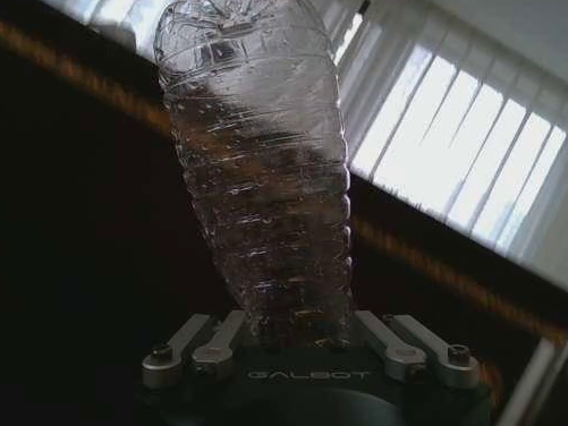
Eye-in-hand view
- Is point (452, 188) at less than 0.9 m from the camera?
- No
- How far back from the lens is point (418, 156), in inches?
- Roughly 83.4 in.
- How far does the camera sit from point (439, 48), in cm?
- About 213.4 cm.
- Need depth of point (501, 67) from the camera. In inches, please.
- 85.4 in.
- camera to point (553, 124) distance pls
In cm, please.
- Close to 218.2 cm.
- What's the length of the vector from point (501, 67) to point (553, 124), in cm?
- Estimated: 37.9 cm.
